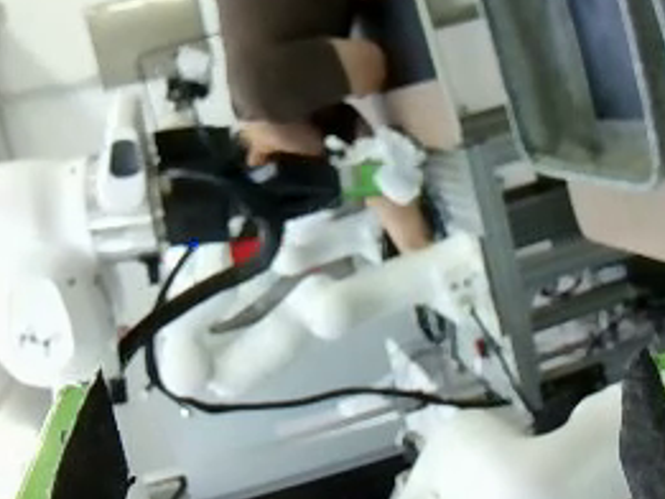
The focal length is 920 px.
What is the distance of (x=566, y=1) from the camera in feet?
2.83

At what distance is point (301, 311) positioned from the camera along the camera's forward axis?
77.57 inches

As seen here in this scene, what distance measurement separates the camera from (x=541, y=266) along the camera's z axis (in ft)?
6.58

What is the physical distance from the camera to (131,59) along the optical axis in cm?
585.7

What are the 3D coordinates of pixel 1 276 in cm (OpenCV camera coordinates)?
(-24.8, 2.4, 67.5)

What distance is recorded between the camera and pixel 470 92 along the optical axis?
6.133ft

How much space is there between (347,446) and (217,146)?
524.6 cm

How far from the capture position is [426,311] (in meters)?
2.17

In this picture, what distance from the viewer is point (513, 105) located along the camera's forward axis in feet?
2.96

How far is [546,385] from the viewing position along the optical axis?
6.844 feet

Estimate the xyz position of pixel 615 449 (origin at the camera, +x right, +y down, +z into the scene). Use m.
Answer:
(0.262, 0.190, 0.834)

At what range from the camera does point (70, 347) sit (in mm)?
675

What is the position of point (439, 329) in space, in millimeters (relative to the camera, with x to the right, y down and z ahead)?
(261, 199, 2280)

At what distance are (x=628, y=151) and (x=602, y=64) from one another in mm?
90
